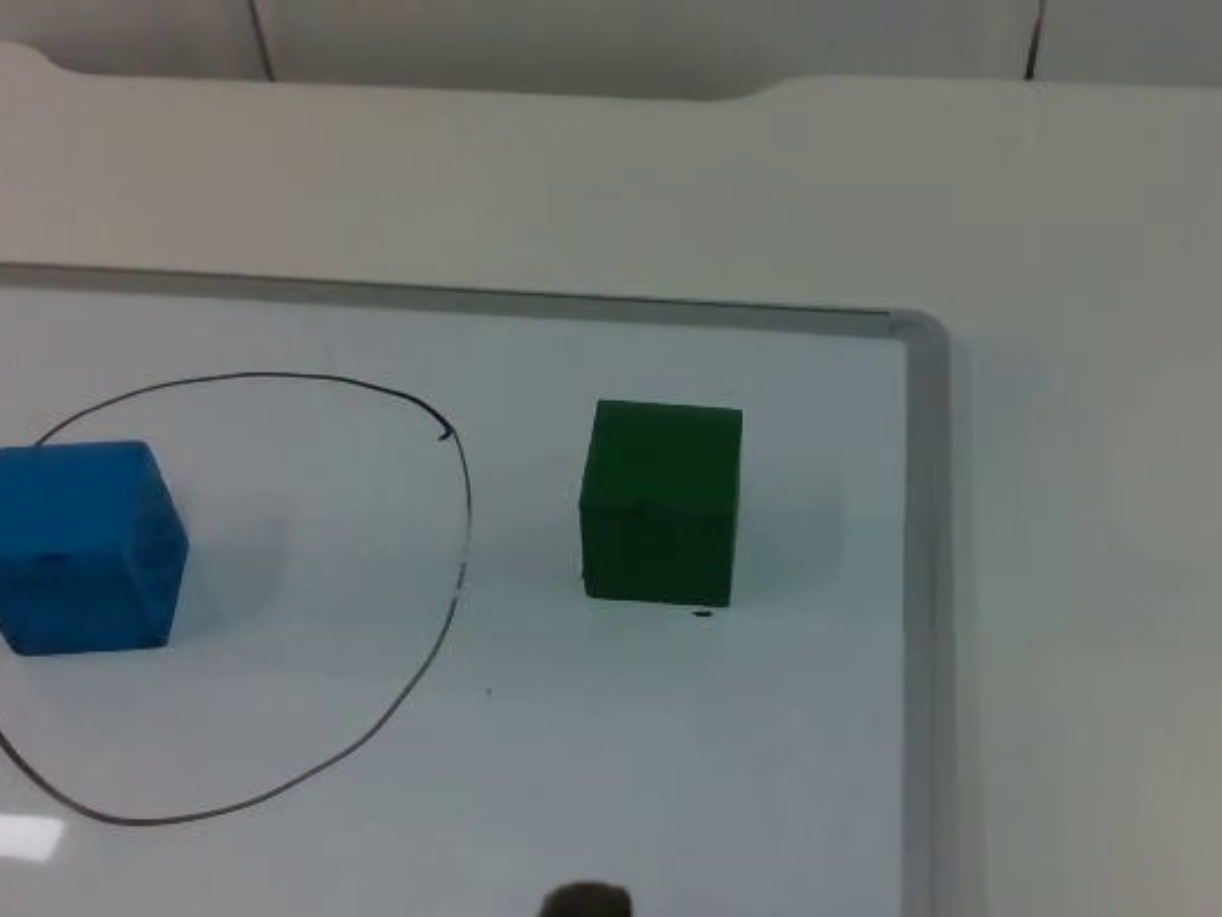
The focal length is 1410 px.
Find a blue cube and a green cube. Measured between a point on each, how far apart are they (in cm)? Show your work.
Blue cube: pixel (77, 545), depth ≈ 44.1 cm
Green cube: pixel (657, 506), depth ≈ 45.3 cm
Gap in the image plane ≈ 17.9 cm
Depth gap = 45.3 - 44.1 = 1.2 cm
Total distance = sqrt(gap in the image plane^2 + depth gap^2) = sqrt(17.9^2 + 1.2^2) = 17.9 cm
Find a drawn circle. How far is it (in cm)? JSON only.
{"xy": [22, 762], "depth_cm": 45.1}
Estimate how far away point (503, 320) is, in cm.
59.5
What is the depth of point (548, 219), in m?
0.65
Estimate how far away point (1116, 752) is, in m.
0.45
